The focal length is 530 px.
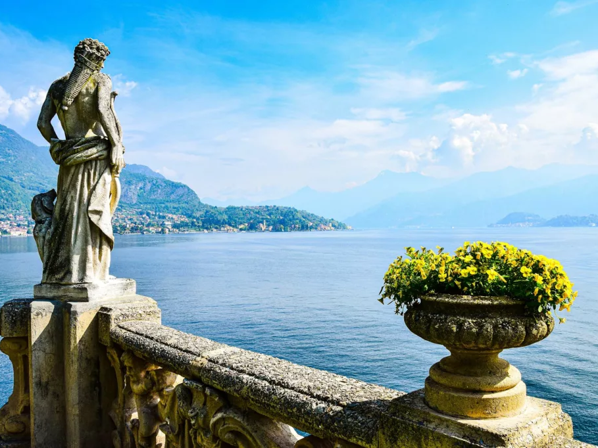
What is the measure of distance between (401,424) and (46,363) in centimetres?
344

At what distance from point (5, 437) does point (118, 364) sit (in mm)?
1252

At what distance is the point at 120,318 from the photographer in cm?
436

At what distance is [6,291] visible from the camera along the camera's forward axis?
151ft

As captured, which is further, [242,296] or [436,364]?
[242,296]

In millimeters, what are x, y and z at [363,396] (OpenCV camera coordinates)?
(306, 821, 2532)

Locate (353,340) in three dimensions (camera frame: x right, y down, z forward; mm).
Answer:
(3584, 7680, 35017)

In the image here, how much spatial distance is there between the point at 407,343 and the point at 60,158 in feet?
104

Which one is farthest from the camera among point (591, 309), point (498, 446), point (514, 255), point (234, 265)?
point (234, 265)

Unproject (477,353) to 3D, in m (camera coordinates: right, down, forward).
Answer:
(0.70, 0.51, 2.10)

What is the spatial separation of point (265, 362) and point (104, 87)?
9.68 ft

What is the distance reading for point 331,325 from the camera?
38744 millimetres

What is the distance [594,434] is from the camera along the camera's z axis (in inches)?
897

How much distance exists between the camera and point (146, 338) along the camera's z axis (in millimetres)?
3868

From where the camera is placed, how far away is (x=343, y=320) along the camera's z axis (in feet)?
133

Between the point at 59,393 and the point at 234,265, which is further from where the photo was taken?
the point at 234,265

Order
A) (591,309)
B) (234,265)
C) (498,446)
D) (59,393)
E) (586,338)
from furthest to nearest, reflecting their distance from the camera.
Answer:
1. (234,265)
2. (591,309)
3. (586,338)
4. (59,393)
5. (498,446)

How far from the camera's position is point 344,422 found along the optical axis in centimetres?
238

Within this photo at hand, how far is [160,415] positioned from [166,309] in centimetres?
4113

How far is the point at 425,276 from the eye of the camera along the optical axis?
227cm

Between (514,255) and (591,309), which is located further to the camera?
(591,309)

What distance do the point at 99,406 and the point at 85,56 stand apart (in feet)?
9.88

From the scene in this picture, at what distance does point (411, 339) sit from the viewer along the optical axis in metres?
34.9
